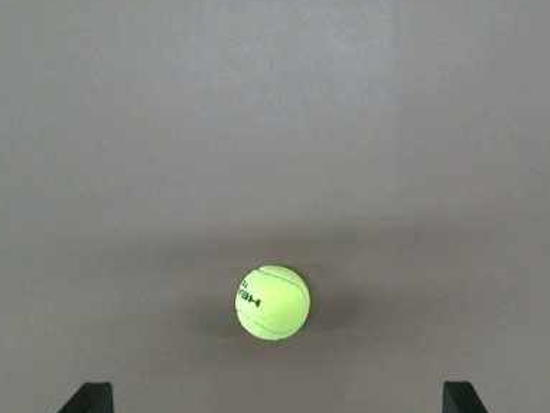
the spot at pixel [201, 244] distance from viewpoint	537 millimetres
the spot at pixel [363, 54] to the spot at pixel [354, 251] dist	185 millimetres
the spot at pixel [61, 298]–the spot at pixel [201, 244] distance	144 millimetres
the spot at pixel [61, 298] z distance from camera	551 millimetres
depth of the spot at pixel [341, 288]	536 millimetres
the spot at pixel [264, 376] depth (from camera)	552 millimetres
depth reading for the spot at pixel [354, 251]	530 millimetres
